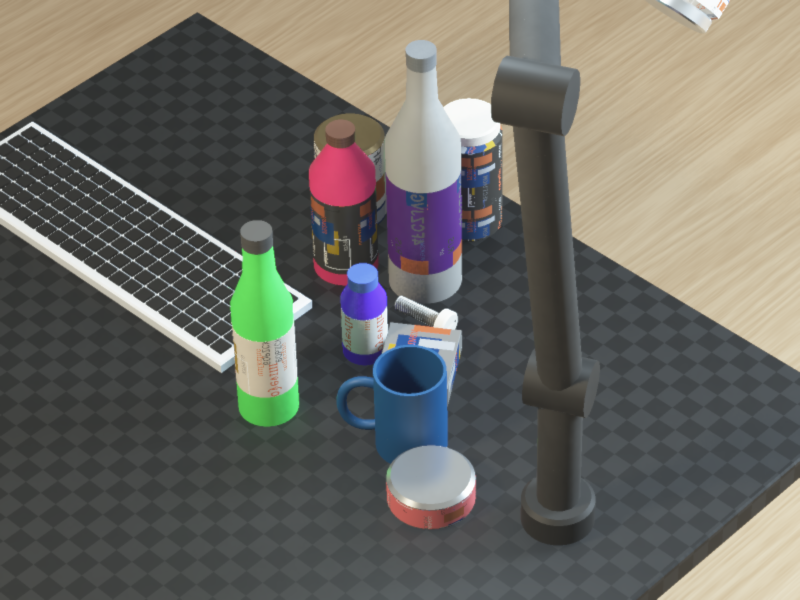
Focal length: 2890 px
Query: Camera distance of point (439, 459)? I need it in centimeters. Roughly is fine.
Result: 277cm
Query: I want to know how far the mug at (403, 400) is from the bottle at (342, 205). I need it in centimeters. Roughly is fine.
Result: 27cm
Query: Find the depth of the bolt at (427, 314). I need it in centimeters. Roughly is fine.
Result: 294cm
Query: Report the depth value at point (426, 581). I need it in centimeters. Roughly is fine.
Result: 270cm
